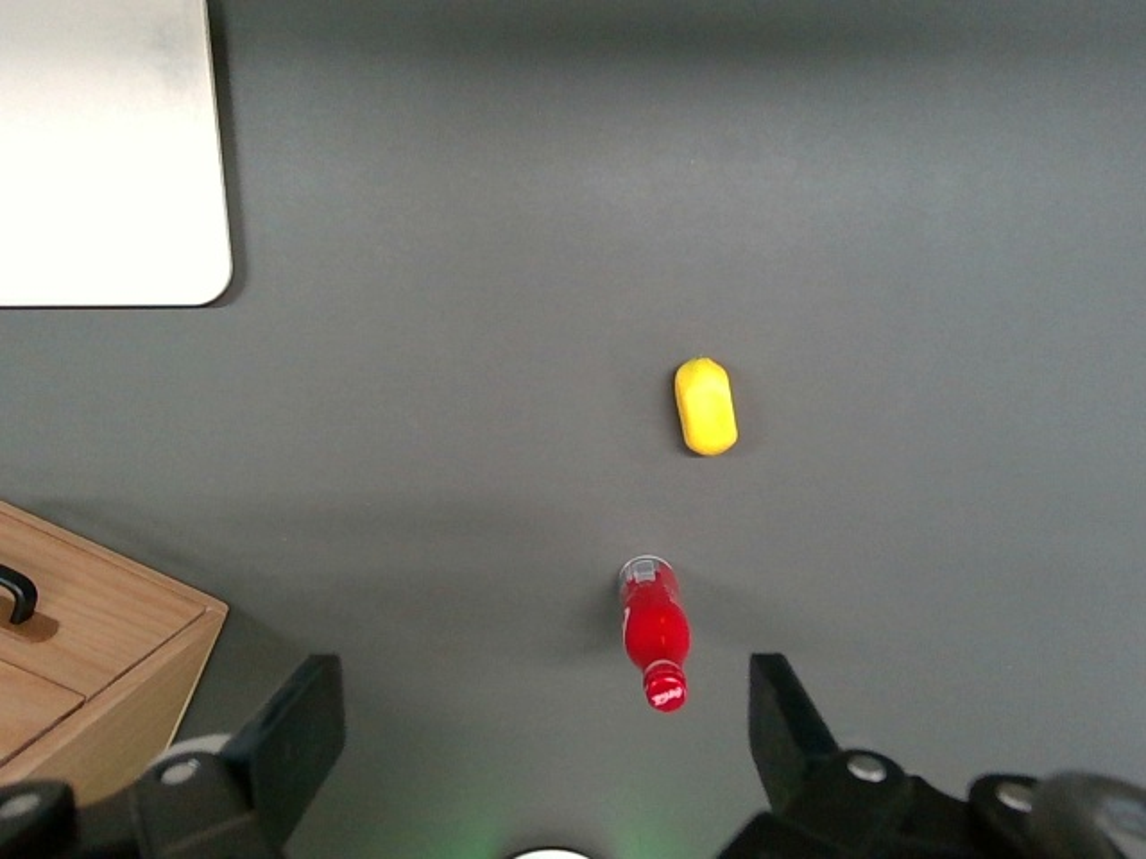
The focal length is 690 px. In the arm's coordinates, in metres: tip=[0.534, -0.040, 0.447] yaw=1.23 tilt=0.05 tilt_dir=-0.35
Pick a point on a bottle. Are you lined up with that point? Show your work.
Bottle: pixel (654, 630)
Going straight down, the gripper lands at: (572, 400)
Offset right in the picture ≈ 0.058 m
Offset up in the picture ≈ -0.155 m
Picture right, in the arm's axes = (cos(yaw), sin(yaw)) = (cos(1.23), sin(1.23)) = (0.334, 0.942)
Picture up, in the arm's axes = (-sin(yaw), cos(yaw)) = (-0.942, 0.334)
Move = offset right × picture right + offset up × picture up = 0.058 × (0.334, 0.942) + (-0.155) × (-0.942, 0.334) = (0.165, 0.003) m
Goal = tip + move = (0.534, -0.040) + (0.165, 0.003) = (0.699, -0.037) m
Distance to move = √(0.165² + 0.003²) = 0.165 m
Lined up (within 0.02 m)? 0.165 ≥ 0.02, so no
